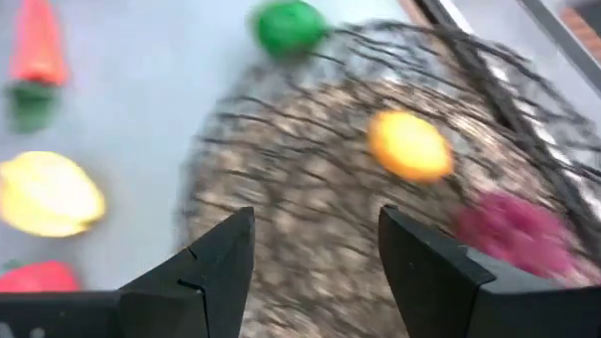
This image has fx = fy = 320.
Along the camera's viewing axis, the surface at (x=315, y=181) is 34.0 cm out.
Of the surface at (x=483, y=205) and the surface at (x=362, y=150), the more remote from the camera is the surface at (x=362, y=150).
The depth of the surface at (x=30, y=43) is 37.9 cm.
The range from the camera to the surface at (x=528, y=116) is 35.9 cm.
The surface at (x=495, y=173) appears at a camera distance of 33.7 cm.
